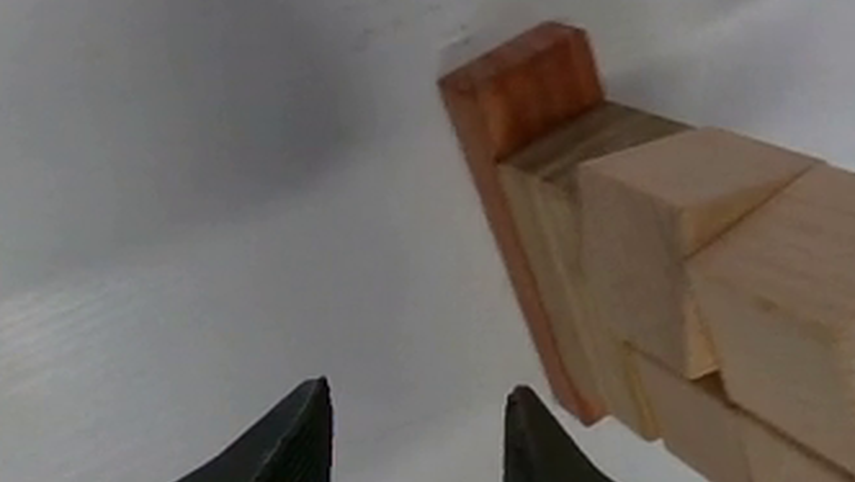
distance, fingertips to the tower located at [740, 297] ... 5cm
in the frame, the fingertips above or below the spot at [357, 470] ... above
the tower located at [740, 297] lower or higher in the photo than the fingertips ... higher
